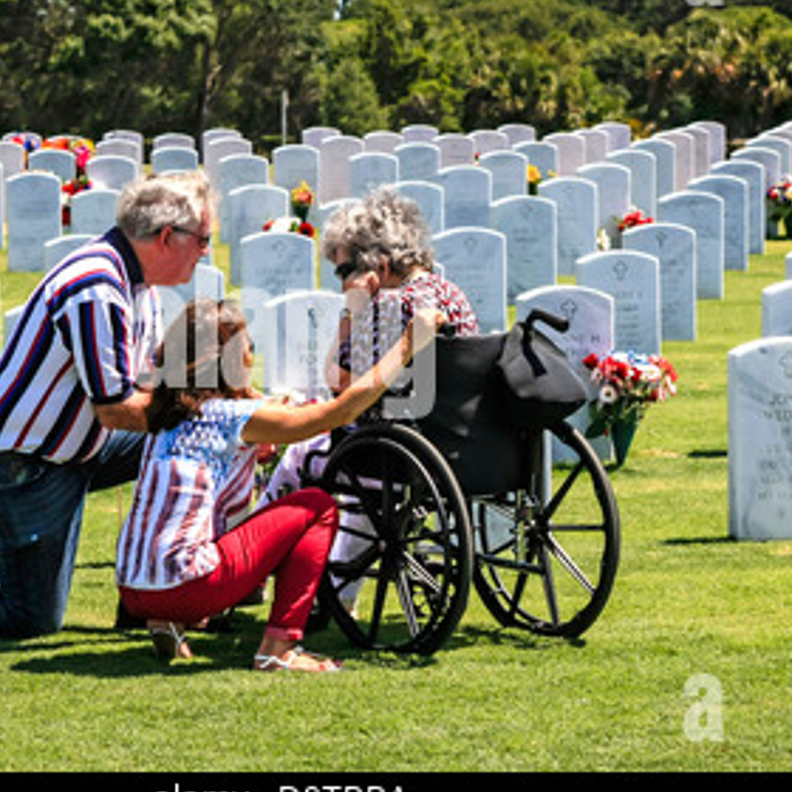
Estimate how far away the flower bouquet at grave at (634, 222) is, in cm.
1776.6
